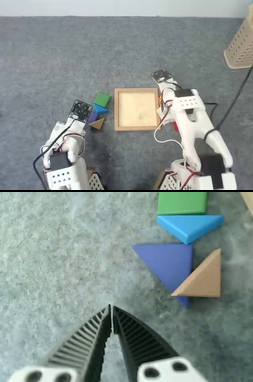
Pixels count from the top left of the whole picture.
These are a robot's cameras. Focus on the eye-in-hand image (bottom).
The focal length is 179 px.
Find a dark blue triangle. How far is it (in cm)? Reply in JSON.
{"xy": [168, 263], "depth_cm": 12.7}
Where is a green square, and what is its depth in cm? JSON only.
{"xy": [182, 202], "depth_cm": 12.4}
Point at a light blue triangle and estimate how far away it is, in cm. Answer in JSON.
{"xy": [190, 226], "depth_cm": 12.1}
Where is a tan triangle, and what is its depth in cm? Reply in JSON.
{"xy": [204, 279], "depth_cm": 11.4}
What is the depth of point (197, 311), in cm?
12.5
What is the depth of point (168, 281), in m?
0.127
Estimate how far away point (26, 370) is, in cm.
7.1
